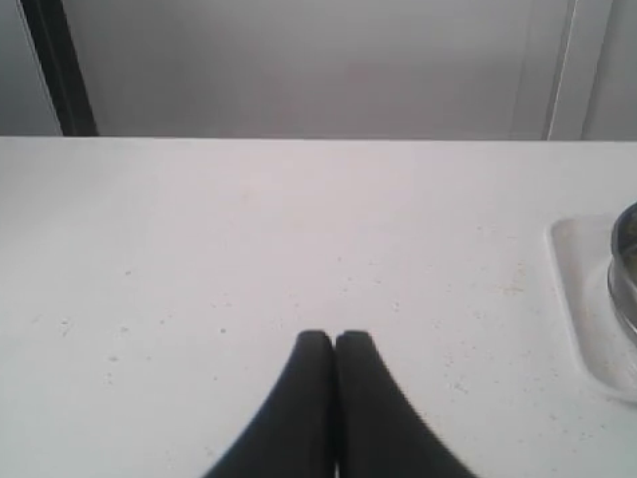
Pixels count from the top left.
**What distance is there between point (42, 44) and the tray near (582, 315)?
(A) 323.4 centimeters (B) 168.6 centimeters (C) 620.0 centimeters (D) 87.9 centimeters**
D

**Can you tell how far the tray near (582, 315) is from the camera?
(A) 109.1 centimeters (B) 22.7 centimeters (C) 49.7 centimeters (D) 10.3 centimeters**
C

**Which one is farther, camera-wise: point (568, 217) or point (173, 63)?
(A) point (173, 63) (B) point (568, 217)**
A

